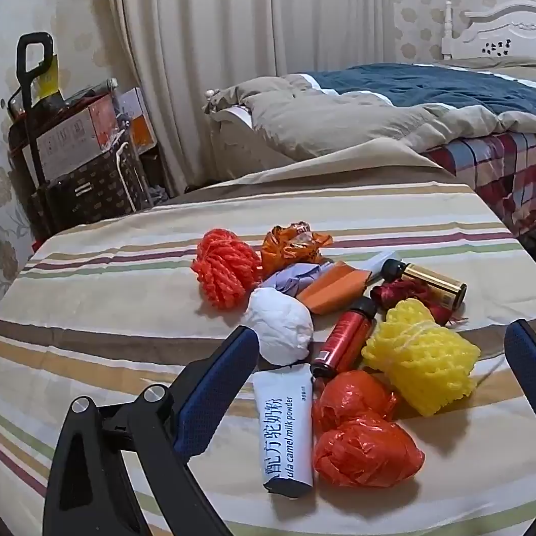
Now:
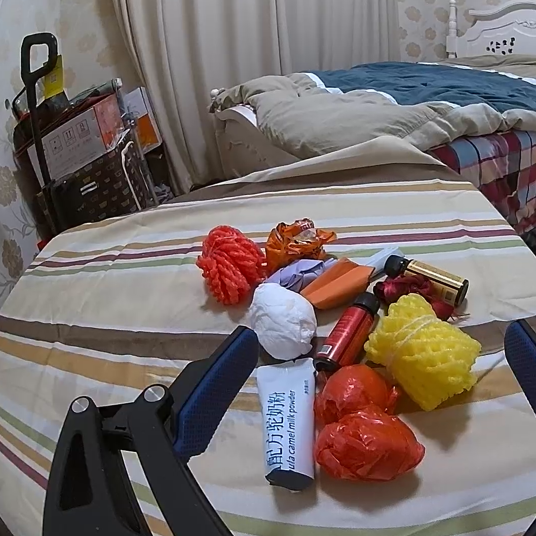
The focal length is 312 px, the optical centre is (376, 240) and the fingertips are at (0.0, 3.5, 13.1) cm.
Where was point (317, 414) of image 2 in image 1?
[315, 421]
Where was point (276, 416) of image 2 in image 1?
[273, 423]
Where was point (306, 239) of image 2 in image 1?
[302, 242]
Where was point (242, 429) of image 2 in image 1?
[238, 435]
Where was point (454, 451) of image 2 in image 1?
[453, 456]
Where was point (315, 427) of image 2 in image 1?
[313, 435]
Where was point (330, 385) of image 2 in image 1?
[327, 392]
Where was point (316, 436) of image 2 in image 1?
[314, 444]
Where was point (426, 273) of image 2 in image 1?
[424, 278]
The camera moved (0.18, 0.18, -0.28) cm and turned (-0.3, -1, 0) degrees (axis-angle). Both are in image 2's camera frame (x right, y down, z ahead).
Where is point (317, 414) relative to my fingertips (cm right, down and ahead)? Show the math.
Same point in image 1: (315, 421)
Lens distortion: too large to triangulate
Depth by eye: about 15.8 cm
Right of the camera: about -3.4 cm
Down from the camera: about 10.1 cm
From the fingertips = (right, down, depth) - fingertips = (-3.4, 10.1, 15.8) - (0.0, 3.5, 13.1) = (-3.4, 6.6, 2.7) cm
Would the fingertips close on that exact spot? no
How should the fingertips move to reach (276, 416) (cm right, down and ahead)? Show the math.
Same point in image 1: (273, 423)
Lens distortion: too large to triangulate
Depth by eye: about 14.7 cm
Right of the camera: about -5.6 cm
Down from the camera: about 9.8 cm
From the fingertips = (right, down, depth) - fingertips = (-5.6, 9.8, 14.7) - (0.0, 3.5, 13.1) = (-5.6, 6.3, 1.6) cm
Would the fingertips close on that exact spot? no
